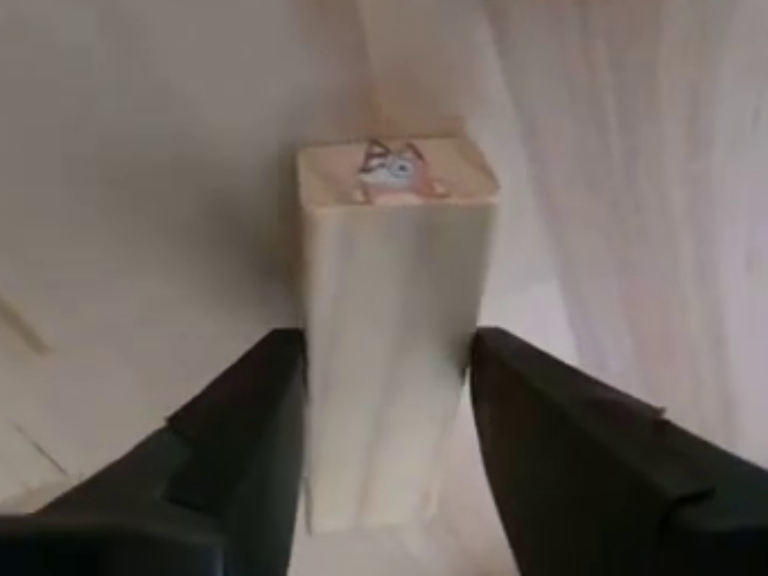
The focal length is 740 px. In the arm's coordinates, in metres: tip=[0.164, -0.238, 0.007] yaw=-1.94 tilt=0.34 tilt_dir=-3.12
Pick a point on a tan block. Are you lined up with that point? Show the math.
Tan block: at (387, 335)
Spot straight below the gripper: (399, 358)
Error right in the image ≈ -0.003 m
Error up in the image ≈ 0.011 m
Image right, in the arm's axes = (cos(yaw), sin(yaw)) = (cos(-1.94), sin(-1.94)) = (-0.361, -0.933)
Image up, in the arm's axes = (-sin(yaw), cos(yaw)) = (0.933, -0.361)
Move = error right * image right + error up * image up = -0.003 * (-0.361, -0.933) + 0.011 * (0.933, -0.361) = (0.011, -0.001) m
New position = tip + move = (0.164, -0.238) + (0.011, -0.001) = (0.175, -0.239) m
Length of the move = sqrt(0.011^2 + (-0.001)^2) = 0.011 m
Lined up (within 0.02 m)? 0.011 < 0.02, so yes
